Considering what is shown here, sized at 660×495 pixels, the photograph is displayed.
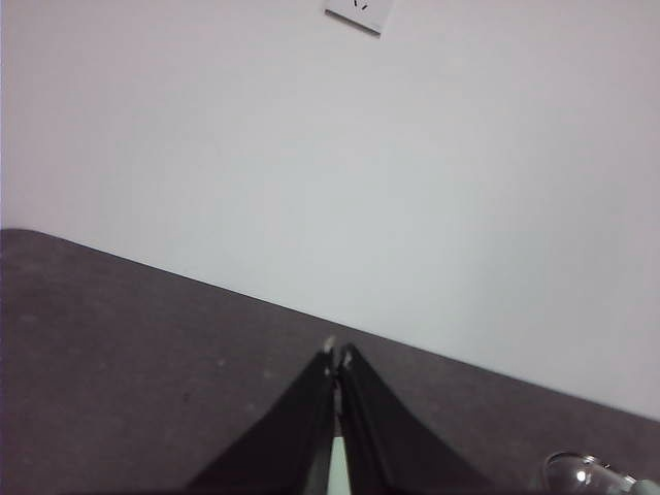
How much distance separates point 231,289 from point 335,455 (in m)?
0.422

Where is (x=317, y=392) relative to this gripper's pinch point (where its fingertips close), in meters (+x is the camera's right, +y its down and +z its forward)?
(-0.005, -0.001, -0.030)

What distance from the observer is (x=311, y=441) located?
8.1 cm

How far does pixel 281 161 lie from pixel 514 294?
47.6cm

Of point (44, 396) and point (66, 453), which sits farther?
point (44, 396)

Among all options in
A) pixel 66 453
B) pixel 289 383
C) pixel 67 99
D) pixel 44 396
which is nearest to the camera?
pixel 66 453

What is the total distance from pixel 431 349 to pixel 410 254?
201mm

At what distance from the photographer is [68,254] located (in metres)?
0.731

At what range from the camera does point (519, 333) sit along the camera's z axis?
88.1 cm

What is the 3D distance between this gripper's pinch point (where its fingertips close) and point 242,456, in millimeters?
52

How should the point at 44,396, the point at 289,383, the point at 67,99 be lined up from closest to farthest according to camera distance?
1. the point at 44,396
2. the point at 289,383
3. the point at 67,99

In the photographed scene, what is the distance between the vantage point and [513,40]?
687 millimetres

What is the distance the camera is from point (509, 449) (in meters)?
0.688

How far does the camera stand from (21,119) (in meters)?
0.690

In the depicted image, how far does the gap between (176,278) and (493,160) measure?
0.553 metres

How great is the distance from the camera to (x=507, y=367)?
0.906m

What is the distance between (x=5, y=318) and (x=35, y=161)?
0.270m

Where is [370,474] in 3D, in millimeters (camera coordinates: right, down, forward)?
(5, 36, 74)

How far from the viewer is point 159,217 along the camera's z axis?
2.473 feet

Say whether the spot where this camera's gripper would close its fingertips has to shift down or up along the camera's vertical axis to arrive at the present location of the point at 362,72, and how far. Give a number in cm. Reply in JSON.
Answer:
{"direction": "up", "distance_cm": 28.9}

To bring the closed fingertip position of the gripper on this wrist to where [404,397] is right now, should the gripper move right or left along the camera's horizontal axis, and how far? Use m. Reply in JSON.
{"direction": "right", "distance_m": 0.100}

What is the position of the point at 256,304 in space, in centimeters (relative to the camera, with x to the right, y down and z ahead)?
(-13.9, 9.6, 79.6)

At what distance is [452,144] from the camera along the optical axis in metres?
0.740

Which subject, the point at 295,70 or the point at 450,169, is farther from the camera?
the point at 450,169

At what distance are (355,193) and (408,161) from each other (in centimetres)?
9.9

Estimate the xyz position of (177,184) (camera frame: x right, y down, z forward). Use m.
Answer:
(-0.251, -0.101, 0.736)
